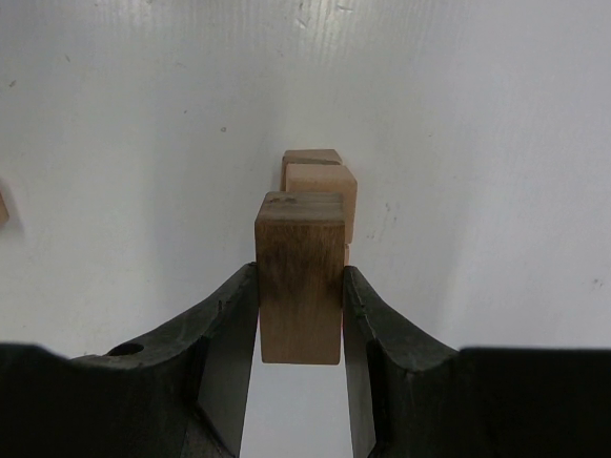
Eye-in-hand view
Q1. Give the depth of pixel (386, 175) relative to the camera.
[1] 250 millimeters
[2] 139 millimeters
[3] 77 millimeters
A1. [1] 250 millimeters

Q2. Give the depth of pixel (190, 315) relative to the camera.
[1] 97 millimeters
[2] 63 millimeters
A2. [1] 97 millimeters

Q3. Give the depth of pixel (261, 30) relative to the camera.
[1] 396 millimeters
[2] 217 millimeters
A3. [2] 217 millimeters

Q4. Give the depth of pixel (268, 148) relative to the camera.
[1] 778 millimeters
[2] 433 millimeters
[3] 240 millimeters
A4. [3] 240 millimeters

